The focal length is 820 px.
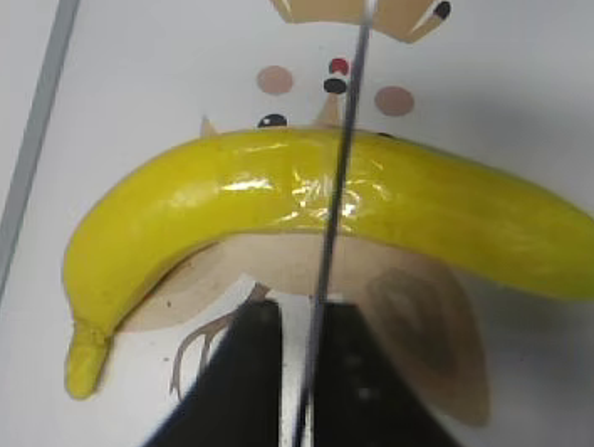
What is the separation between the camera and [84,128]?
298 mm

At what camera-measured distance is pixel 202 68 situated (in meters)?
0.294

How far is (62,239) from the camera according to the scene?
0.976 ft

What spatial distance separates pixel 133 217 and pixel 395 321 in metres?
0.093

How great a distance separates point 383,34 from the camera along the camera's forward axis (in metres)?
0.286

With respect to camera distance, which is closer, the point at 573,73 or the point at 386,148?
the point at 386,148

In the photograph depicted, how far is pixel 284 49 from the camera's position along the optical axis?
290 millimetres

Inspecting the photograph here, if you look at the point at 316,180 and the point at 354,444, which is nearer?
the point at 354,444

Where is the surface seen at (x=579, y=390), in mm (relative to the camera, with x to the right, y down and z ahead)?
(90, 53, 272)

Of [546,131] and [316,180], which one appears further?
[546,131]

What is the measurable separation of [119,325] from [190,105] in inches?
3.19

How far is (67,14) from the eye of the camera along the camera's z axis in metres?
0.301

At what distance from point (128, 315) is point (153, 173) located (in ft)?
0.190

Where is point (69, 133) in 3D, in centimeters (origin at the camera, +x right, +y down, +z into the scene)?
(-8.3, -3.3, 29.9)

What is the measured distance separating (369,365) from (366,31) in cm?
20.6

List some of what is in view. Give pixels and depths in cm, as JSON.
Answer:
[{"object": "banana", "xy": [247, 207], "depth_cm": 25.5}]

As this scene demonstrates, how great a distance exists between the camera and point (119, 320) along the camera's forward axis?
0.911 ft

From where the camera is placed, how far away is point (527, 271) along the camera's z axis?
0.821 ft
